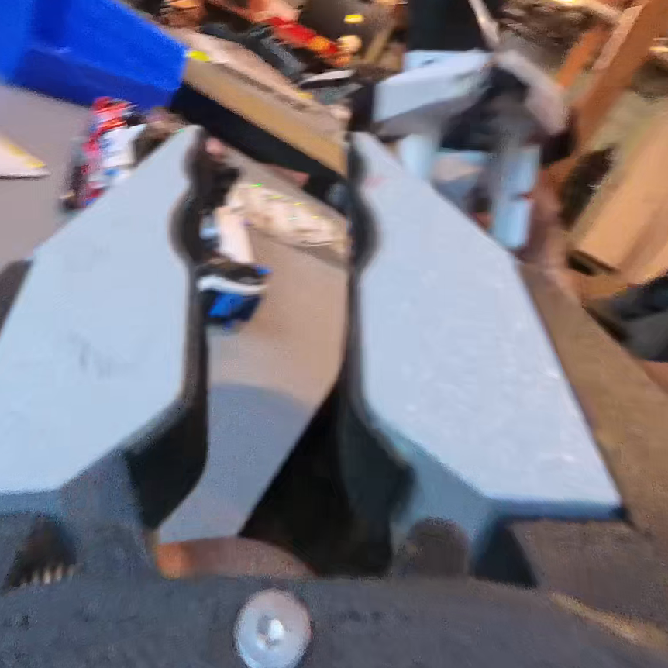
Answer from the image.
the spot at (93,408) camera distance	7.4 cm
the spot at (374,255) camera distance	9.5 cm
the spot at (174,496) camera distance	8.0 cm
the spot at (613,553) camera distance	6.8 cm
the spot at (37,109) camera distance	54.6 cm
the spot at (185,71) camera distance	79.2 cm
